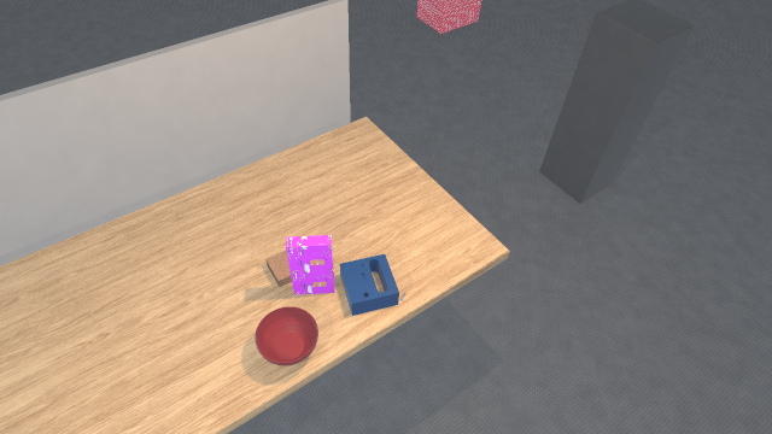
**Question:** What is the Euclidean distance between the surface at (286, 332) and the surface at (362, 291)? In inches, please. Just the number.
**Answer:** 6

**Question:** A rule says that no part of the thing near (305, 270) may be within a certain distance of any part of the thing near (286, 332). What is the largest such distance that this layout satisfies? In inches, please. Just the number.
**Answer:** 2

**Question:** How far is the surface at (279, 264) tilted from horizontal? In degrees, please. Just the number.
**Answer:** 1

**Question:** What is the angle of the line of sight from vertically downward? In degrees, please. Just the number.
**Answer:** 41

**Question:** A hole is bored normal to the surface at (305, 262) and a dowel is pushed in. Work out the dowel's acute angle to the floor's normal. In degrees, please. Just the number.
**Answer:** 90

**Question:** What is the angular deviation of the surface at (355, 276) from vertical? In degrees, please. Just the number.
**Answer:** 89

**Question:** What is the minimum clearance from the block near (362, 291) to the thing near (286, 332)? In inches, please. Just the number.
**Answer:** 3

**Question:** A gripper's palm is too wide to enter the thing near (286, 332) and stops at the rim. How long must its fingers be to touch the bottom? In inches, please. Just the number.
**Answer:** 2

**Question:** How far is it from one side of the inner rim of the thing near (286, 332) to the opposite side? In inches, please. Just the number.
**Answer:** 4

